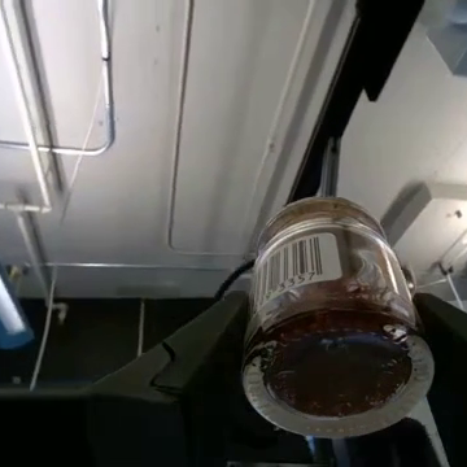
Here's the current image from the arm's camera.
Any idea how wide the jar is?
Options: 71mm | 36mm | 18mm
36mm
Need to know how long the jar is before moving on.
Options: 61mm | 101mm
61mm
Tell me the distance between the camera and the jar.
Options: 85mm | 43mm | 169mm
85mm
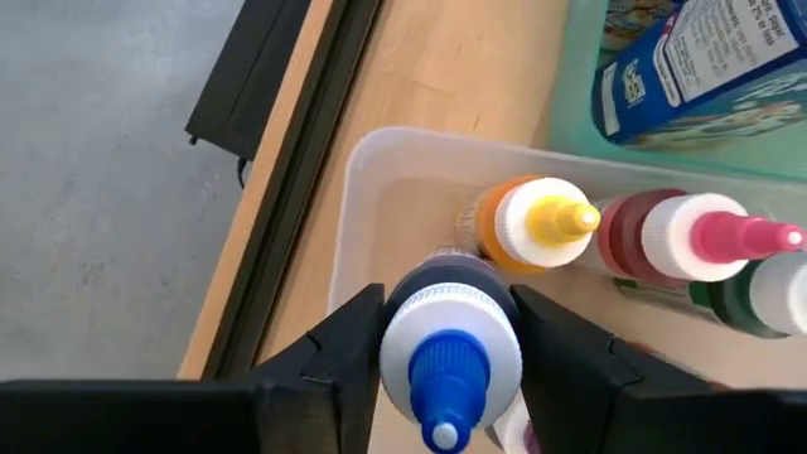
Any idea how wide the yellow cap at (561,218) is? (Unit: mm) A rough figure will do.
13mm
Tell me the distance between the camera and the blue cap at (449,365).
Options: 33mm | 15mm | 71mm
71mm
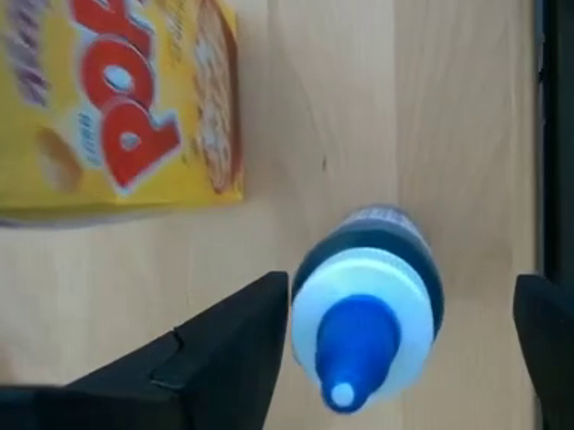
Any idea how wide the blue-capped bottle is?
Options: 35mm | 4mm | 18mm | 9mm
35mm
Tell me the distance between the camera and the blue-capped bottle.
Options: 87mm | 122mm
87mm
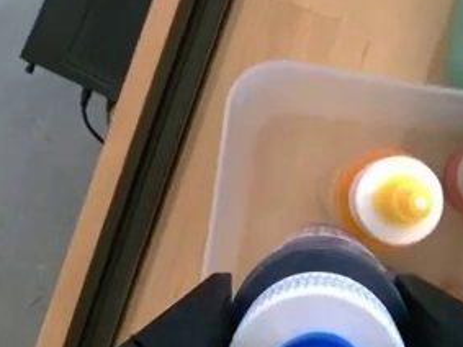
Tell me the distance between the camera and the yellow cap.
Options: 154mm | 39mm | 307mm | 77mm
154mm
